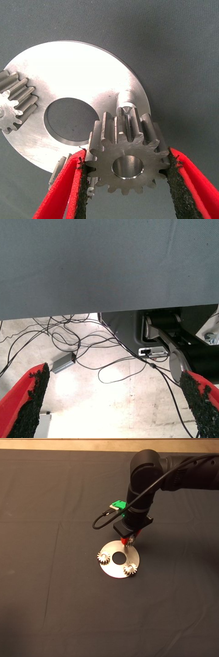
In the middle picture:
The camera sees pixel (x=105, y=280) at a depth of 226 mm.
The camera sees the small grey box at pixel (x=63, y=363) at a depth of 1422 mm.
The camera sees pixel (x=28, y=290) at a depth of 222 mm.
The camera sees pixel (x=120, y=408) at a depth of 1995 mm.
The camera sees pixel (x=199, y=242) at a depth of 212 mm.
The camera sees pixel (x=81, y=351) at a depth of 1455 mm.
